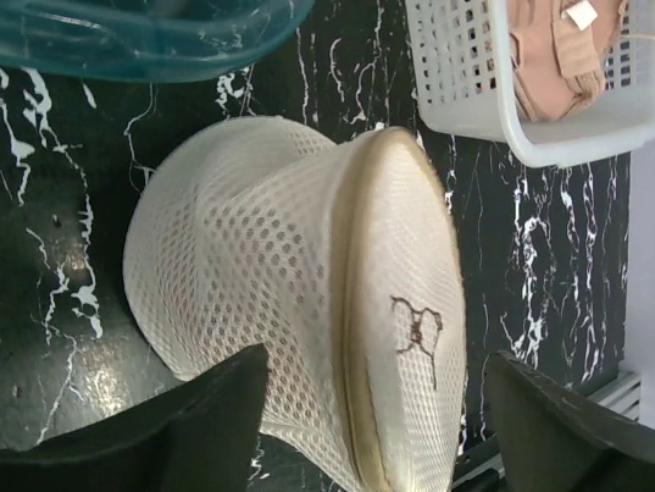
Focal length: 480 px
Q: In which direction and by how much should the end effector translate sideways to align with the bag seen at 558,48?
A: 6 inches to the right
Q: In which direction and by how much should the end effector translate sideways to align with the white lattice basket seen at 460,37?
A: 2 inches to the right
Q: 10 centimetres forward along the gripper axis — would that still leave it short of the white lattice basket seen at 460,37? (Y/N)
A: Y
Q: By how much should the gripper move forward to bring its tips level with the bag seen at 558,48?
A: 13 inches
